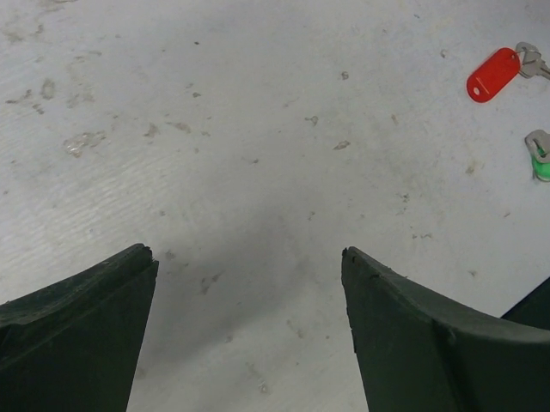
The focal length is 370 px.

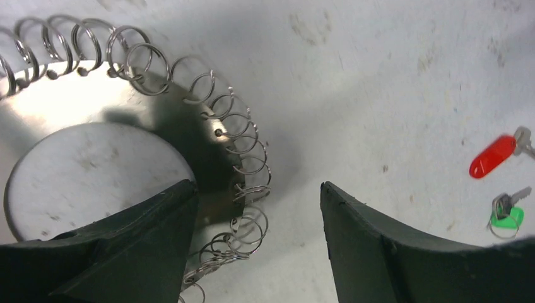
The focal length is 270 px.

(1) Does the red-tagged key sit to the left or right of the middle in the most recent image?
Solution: right
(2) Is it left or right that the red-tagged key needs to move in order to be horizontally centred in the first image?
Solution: left
